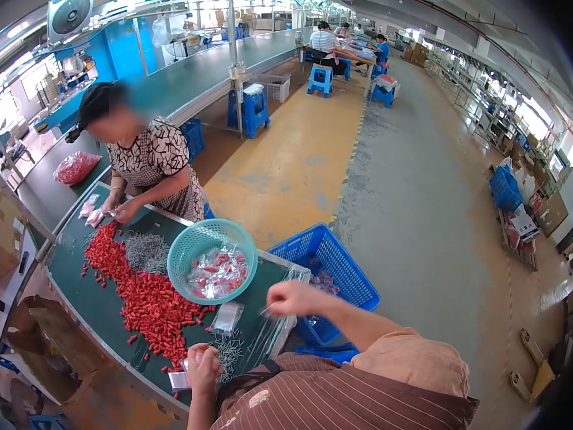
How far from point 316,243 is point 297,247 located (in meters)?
0.140

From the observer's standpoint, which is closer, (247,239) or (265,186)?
(247,239)

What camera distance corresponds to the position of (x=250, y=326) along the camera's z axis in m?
0.597

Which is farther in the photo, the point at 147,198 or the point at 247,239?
the point at 147,198

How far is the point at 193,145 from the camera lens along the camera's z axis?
6.517ft

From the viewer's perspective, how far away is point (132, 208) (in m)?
0.711

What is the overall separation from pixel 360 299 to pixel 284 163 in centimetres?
142.6

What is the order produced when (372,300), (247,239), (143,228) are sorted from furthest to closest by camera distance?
(372,300) → (143,228) → (247,239)

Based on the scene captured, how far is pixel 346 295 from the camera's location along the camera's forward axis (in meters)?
1.405

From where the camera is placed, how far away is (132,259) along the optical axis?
64.0 centimetres

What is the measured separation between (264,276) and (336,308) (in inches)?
14.14

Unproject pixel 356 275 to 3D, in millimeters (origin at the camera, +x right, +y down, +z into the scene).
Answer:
(417, 350, 1231)

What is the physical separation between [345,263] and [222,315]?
87.6 centimetres

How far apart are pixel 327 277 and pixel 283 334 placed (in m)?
0.948

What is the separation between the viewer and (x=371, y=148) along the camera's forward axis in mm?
2414

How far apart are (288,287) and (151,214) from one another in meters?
0.672

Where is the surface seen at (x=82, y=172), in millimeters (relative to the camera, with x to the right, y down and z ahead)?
(-1175, -263, 855)

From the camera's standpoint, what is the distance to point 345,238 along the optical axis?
172.9 centimetres

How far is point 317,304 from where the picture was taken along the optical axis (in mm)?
393

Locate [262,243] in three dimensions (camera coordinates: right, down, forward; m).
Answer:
(-0.183, 0.217, 1.671)

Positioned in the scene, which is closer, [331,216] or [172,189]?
[172,189]

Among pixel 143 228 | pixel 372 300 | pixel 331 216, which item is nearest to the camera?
pixel 143 228

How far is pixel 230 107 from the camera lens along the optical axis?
2.104 metres
